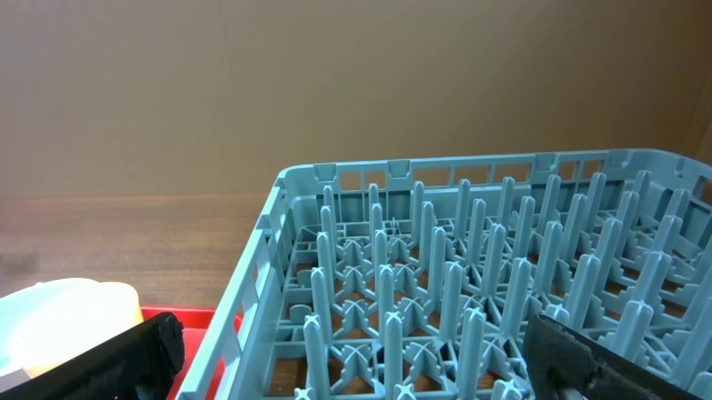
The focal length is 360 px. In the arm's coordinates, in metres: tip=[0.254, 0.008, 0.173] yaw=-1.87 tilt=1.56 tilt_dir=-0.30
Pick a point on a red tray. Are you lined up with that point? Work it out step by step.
Red tray: pixel (194, 316)
Spot straight below the gripper: below the picture
Offset right in the picture: about -0.167 m
Offset up in the picture: about 0.200 m
Picture right, in the arm's axes = (cos(yaw), sin(yaw)) = (cos(-1.87), sin(-1.87)) = (-0.295, -0.956)
Picture up, in the arm's axes = (-sin(yaw), cos(yaw)) = (0.956, -0.295)
Move = offset right * picture right + offset up * picture up = -0.167 * (-0.295, -0.956) + 0.200 * (0.956, -0.295) = (0.240, 0.101) m
New position = tip + move = (0.254, 0.008) + (0.240, 0.101) = (0.494, 0.109) m
Length of the move = sqrt(0.240^2 + 0.101^2) = 0.260 m
Lined up (within 0.02 m)? 0.260 >= 0.02, so no
